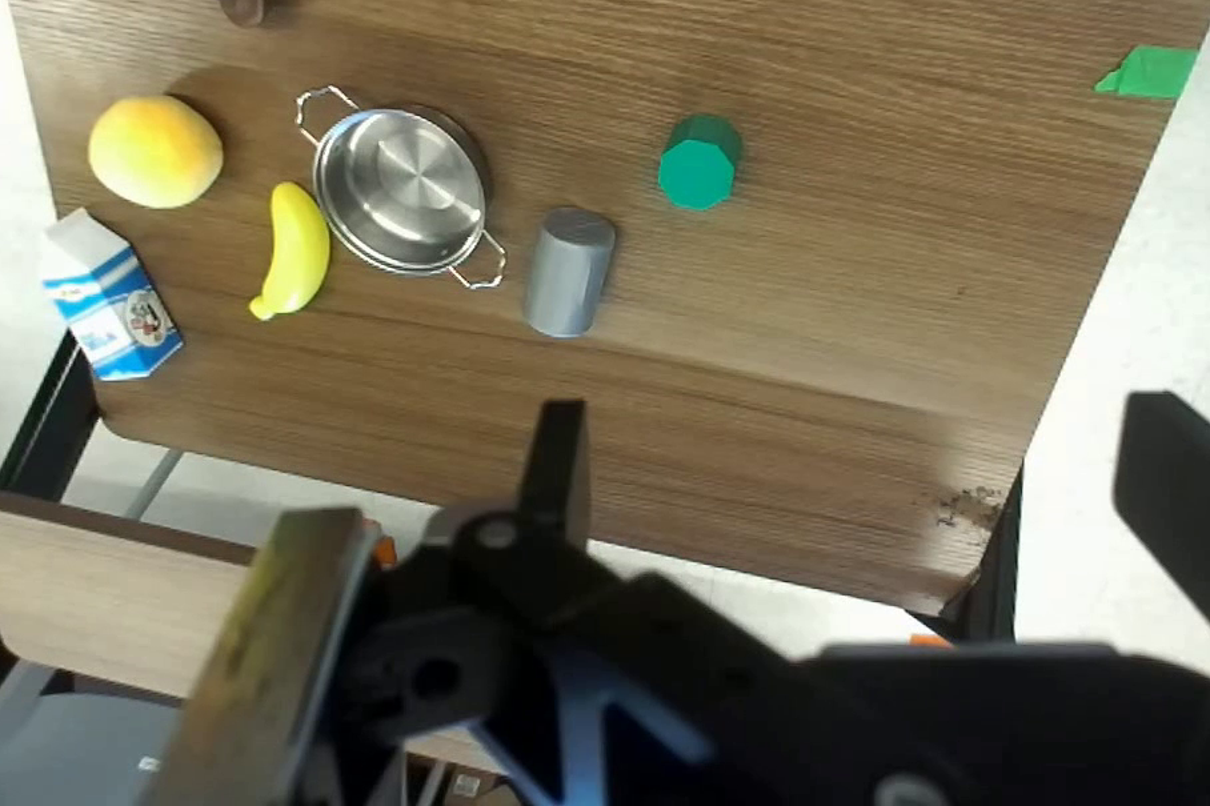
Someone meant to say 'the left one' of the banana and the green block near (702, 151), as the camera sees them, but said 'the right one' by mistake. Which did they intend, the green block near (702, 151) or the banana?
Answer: the banana
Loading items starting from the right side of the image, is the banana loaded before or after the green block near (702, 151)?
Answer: after
